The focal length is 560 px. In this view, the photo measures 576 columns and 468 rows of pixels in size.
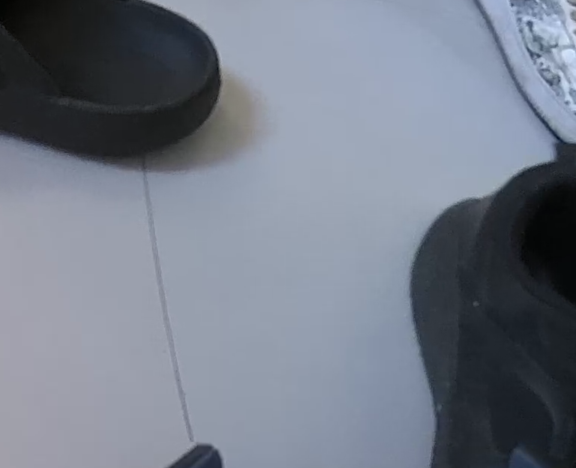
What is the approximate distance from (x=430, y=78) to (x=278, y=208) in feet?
0.662

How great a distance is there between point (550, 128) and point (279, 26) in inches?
10.23

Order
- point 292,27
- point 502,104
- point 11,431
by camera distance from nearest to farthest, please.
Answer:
point 11,431
point 292,27
point 502,104

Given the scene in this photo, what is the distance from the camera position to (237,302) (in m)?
0.269

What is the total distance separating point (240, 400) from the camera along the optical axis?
24.4 cm

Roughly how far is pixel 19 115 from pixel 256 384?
181 mm

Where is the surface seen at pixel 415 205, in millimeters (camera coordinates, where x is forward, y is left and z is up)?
(345, -80, 19)

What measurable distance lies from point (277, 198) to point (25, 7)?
0.186 metres

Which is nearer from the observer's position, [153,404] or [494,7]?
[153,404]

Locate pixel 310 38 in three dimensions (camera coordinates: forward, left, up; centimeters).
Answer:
(39.7, -1.3, 14.6)

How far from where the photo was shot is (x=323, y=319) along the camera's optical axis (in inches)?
11.03

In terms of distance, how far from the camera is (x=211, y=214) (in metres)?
0.290

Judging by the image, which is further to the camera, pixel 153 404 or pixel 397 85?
pixel 397 85

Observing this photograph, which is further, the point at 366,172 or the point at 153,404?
the point at 366,172

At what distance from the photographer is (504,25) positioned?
1.626ft

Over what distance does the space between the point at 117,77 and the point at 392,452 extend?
237 mm

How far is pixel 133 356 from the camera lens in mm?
238

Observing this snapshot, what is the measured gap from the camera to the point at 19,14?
0.874ft

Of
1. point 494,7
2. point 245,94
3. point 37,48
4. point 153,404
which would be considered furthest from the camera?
point 494,7

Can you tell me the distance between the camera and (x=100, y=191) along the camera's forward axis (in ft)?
0.900

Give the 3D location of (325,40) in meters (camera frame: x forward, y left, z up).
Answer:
(0.402, -0.025, 0.147)

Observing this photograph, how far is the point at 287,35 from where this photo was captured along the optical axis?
1.279 ft

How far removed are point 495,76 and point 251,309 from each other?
34.1 centimetres
